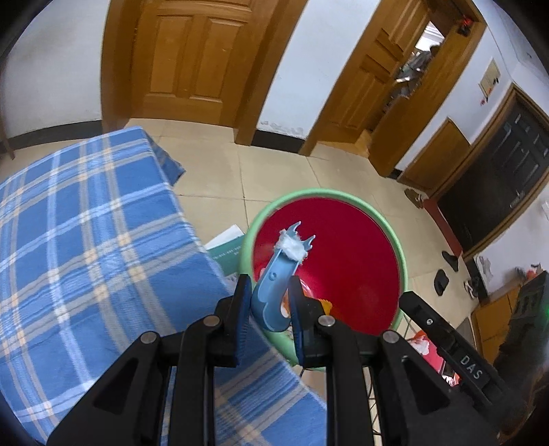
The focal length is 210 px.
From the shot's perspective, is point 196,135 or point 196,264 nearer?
point 196,264

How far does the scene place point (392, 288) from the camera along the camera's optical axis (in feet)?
0.901

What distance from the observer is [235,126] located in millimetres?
1300

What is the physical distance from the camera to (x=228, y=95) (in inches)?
45.57

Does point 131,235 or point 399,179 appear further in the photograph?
point 399,179

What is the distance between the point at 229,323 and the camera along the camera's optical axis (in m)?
0.079

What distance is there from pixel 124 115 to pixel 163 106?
0.283 m

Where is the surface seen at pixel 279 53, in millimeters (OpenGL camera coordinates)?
(36, 882, -802)

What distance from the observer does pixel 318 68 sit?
2.951 ft

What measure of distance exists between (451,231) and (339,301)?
229.3cm

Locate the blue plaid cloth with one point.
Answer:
(86, 240)

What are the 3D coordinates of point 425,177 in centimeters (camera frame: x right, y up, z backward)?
(169.8, 54.5, -182.9)

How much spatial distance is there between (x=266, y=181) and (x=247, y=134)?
1.160 feet

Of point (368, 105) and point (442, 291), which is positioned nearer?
point (442, 291)

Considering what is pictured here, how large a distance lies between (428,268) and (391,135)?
1.219 m

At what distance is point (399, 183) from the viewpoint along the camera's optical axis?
1.839 metres

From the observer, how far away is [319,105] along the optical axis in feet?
3.660

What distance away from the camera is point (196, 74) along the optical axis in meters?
0.987
